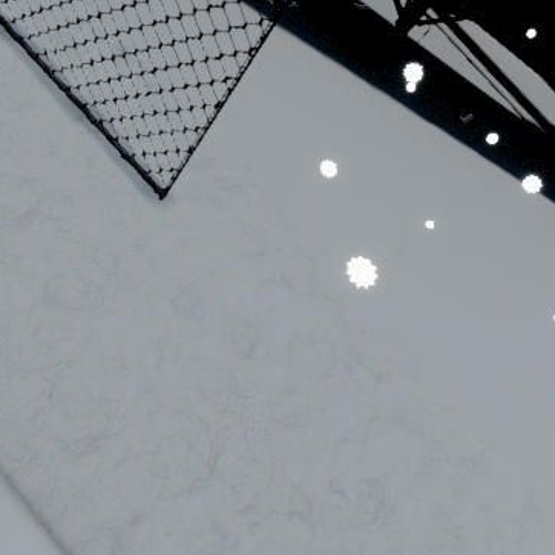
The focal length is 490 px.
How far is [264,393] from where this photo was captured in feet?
8.94

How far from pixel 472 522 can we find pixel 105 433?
2.27 m

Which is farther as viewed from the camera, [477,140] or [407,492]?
[477,140]

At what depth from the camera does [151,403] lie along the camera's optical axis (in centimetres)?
237

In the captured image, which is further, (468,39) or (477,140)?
(468,39)

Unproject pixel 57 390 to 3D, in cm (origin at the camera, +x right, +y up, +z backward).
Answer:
(-92, -46, -218)

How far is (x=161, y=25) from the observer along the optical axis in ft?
13.9

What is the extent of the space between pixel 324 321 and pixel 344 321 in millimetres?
181

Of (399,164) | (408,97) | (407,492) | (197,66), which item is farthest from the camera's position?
(408,97)

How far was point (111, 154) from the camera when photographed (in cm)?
302

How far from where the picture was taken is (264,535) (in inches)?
91.7

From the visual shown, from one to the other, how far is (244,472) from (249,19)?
186 inches

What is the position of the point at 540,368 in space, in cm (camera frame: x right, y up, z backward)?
(260, -89, -473)

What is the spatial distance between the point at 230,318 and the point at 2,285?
113 cm

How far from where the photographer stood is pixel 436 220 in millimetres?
5188

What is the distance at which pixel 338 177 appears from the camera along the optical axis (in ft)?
14.9

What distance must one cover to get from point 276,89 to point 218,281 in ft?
8.69

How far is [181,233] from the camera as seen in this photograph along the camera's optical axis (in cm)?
299

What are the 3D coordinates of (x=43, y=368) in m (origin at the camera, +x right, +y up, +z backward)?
(-0.98, -0.38, -2.20)

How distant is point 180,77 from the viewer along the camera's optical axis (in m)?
4.02

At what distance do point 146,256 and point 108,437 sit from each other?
38.6 inches

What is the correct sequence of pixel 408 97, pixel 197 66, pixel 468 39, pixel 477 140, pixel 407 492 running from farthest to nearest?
pixel 468 39
pixel 477 140
pixel 408 97
pixel 197 66
pixel 407 492

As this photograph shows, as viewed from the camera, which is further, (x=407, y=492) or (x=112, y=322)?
(x=407, y=492)
